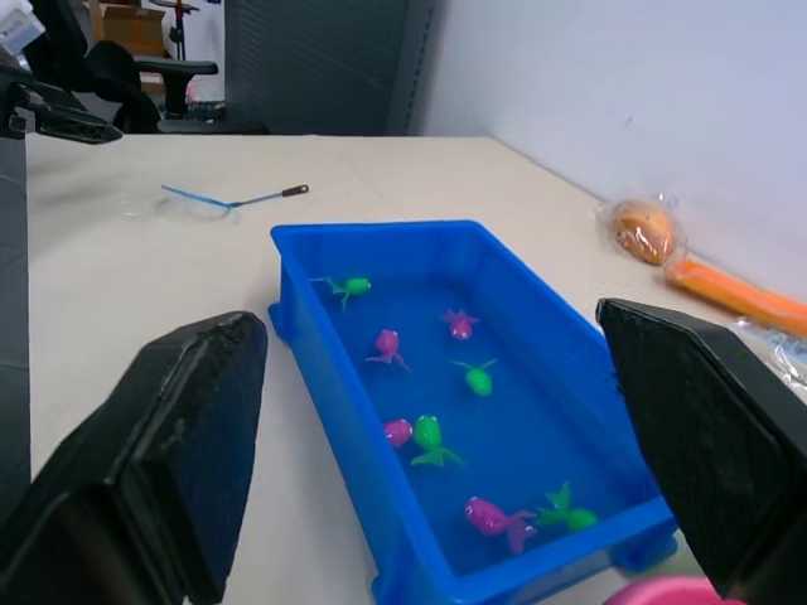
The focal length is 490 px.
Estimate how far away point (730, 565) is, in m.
0.065
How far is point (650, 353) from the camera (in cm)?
8.1
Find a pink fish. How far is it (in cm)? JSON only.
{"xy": [486, 516], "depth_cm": 26.1}
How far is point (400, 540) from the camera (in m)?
0.199
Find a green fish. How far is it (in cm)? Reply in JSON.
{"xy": [426, 434], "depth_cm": 30.4}
